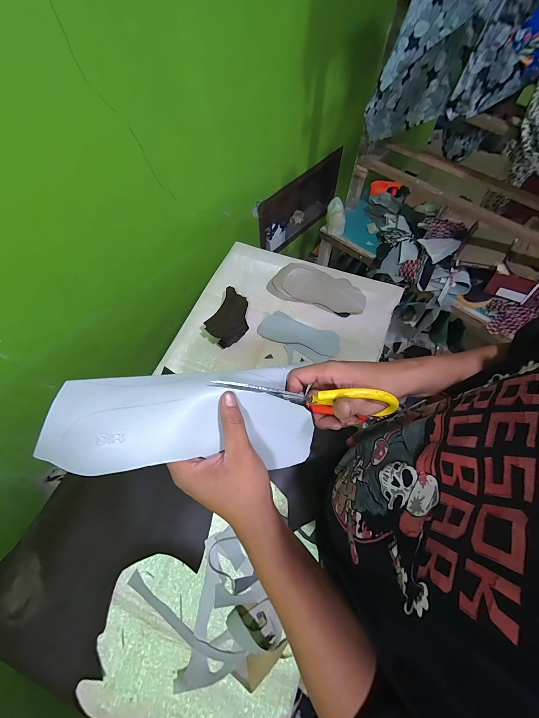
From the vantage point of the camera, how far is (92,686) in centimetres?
52.9

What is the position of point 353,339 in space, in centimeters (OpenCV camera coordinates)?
(25.7, -6.2, 86.8)

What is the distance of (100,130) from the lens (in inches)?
28.25

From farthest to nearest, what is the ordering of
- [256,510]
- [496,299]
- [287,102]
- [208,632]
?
[287,102], [496,299], [208,632], [256,510]

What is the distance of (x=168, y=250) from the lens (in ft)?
3.57

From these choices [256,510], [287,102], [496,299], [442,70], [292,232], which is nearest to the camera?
[256,510]

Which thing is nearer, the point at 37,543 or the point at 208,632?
the point at 208,632

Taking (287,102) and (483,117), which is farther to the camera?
(287,102)

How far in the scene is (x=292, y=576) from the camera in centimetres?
26.8

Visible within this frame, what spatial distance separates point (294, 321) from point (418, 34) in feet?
2.56

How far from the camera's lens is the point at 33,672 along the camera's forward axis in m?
0.54

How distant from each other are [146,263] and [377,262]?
2.906 ft

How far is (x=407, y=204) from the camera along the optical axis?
116.7cm

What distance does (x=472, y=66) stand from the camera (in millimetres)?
661

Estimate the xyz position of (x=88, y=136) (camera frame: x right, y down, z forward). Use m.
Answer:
(-0.458, -0.566, 0.716)

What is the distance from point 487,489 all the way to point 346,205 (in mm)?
1291

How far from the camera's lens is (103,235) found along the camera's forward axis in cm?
91.0

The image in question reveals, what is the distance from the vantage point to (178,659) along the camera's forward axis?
1.829ft

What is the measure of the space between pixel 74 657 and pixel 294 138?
1.79 meters

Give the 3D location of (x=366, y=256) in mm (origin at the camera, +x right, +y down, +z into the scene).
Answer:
(399, -421, 1153)

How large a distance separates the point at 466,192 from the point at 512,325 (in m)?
0.49

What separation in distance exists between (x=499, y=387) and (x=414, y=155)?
111.8 cm

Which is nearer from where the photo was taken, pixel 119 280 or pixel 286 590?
pixel 286 590
